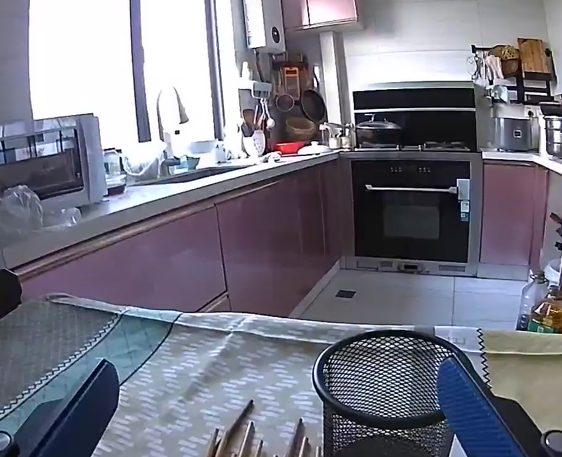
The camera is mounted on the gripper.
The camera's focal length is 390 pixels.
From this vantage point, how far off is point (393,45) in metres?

I'd say 2.57 m.

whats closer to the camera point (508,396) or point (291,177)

Should be point (508,396).

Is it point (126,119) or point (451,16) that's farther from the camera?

Point (451,16) is the farther one.

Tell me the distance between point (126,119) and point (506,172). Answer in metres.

Roughly 2.07 m.

